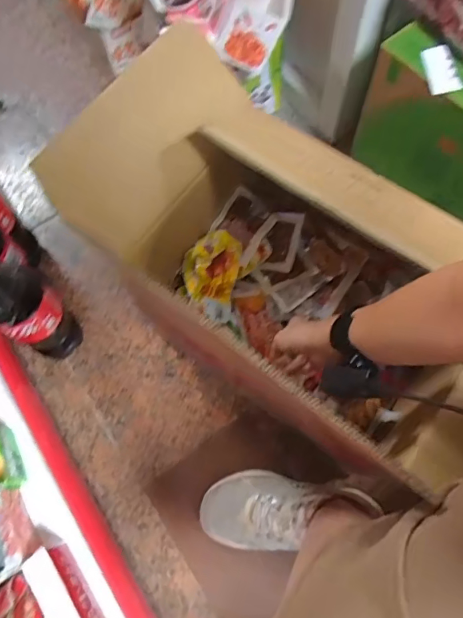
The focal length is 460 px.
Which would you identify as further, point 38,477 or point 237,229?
point 237,229

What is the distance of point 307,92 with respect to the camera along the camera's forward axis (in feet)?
2.861

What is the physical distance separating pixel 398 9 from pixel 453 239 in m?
0.364

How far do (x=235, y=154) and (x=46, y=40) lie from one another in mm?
751

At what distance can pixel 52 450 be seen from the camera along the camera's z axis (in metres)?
0.663

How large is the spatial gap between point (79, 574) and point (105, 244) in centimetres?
41.4

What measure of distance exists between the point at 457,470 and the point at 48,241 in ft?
2.428

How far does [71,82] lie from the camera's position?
1017 mm

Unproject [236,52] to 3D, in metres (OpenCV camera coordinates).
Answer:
(0.009, -0.413, 0.735)

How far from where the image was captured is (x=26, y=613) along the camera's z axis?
20.21 inches

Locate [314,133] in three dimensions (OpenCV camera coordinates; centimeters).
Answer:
(16.8, -35.7, 92.6)

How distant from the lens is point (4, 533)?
0.525 metres

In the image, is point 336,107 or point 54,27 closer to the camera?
point 336,107

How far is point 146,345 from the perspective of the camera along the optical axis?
0.790m

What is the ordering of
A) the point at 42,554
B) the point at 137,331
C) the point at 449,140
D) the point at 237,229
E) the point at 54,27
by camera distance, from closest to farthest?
the point at 42,554
the point at 449,140
the point at 237,229
the point at 137,331
the point at 54,27

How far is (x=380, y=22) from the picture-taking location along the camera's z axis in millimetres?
672

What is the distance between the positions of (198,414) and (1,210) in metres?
0.450

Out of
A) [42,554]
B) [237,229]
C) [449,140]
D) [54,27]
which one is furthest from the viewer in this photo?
[54,27]

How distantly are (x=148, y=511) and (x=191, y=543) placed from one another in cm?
8.0

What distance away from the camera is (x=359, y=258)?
76.3 cm

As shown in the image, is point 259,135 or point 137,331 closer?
point 259,135

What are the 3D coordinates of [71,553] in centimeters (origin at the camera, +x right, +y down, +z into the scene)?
(-20.4, 31.1, 58.0)

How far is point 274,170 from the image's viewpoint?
526 mm
